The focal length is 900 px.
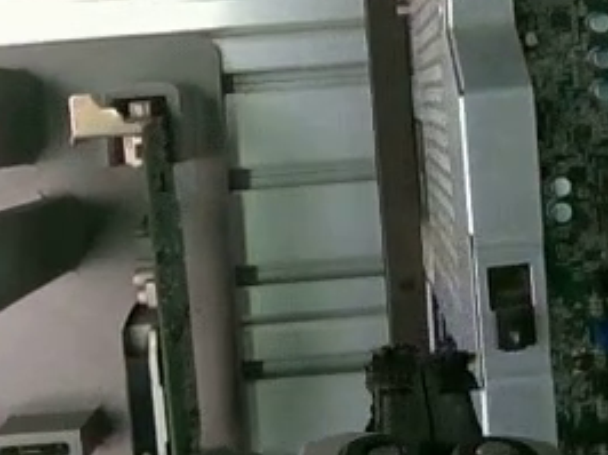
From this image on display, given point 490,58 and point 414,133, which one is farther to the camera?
point 414,133

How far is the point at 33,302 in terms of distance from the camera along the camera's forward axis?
1.246ft

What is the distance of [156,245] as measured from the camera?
296 mm

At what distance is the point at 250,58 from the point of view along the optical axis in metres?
0.36

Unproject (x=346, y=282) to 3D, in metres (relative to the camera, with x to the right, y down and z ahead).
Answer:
(0.018, 0.022, 0.375)

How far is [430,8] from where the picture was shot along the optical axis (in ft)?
0.81

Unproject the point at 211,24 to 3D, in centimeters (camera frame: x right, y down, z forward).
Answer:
(-3.8, -8.3, 36.4)

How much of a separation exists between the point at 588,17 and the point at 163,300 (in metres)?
0.19

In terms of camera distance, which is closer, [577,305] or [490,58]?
[490,58]

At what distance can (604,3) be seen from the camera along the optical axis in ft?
1.10

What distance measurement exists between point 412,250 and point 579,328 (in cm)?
7.3

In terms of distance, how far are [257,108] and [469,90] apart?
0.18 meters

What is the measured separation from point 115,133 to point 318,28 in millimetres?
137

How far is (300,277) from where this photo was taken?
377 mm

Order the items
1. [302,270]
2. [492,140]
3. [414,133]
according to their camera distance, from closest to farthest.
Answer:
[492,140], [414,133], [302,270]

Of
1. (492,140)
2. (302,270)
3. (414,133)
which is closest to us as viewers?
(492,140)

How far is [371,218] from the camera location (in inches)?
14.58

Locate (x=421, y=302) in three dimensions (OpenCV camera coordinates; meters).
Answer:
(0.047, 0.029, 0.359)

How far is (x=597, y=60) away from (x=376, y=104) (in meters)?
0.09

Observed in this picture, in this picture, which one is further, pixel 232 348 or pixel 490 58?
pixel 232 348

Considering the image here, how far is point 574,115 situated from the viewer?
342 millimetres

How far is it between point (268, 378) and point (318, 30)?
0.14 meters

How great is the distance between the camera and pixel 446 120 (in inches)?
9.07
